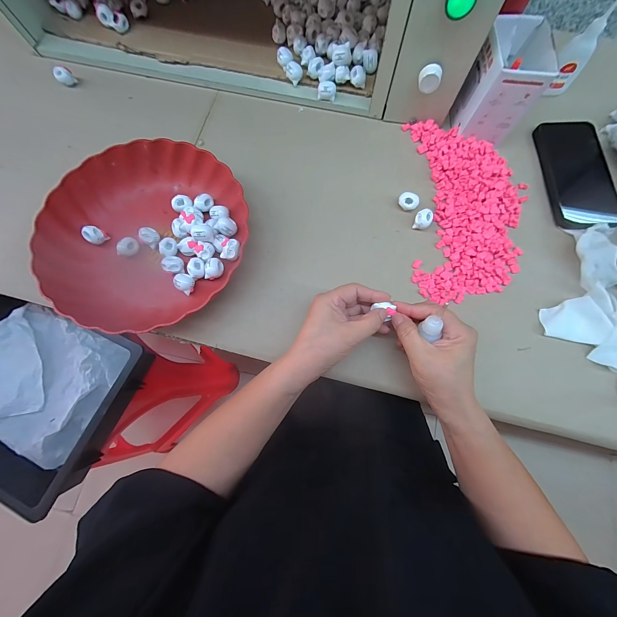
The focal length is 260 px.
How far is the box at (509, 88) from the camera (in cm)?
34.3
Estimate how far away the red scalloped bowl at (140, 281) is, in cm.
32.7
